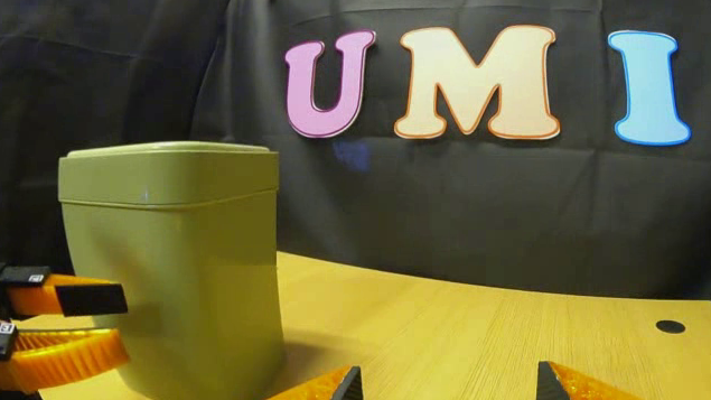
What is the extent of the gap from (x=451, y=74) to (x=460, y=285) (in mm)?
506

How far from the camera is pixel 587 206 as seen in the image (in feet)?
1.956

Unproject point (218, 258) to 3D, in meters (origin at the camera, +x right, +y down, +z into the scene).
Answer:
(-0.119, 0.052, 0.295)

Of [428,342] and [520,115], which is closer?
[428,342]

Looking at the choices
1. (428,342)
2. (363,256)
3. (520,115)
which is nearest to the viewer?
(428,342)

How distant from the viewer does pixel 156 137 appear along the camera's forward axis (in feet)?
3.132

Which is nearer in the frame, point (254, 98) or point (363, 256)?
point (363, 256)

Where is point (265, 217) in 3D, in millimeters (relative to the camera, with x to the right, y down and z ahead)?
(-95, 19, 380)

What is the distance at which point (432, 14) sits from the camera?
739 mm

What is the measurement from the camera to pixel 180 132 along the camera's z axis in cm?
103.6

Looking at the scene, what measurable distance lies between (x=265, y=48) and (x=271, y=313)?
2.965 ft

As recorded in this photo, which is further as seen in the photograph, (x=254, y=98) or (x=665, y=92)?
(x=254, y=98)

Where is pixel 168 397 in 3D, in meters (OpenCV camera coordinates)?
(-0.208, 0.211, 0.285)

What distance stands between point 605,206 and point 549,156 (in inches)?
6.16

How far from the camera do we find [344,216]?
0.882 m

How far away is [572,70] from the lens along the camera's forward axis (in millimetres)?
594

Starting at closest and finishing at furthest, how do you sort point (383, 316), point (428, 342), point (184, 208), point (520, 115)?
1. point (184, 208)
2. point (428, 342)
3. point (383, 316)
4. point (520, 115)

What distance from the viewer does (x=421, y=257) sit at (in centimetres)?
78.3

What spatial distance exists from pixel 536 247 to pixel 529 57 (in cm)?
44.2

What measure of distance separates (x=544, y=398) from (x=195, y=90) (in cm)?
120.6

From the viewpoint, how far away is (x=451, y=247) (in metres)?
0.746

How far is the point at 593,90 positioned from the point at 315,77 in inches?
25.89

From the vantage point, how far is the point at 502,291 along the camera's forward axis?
66.3 centimetres
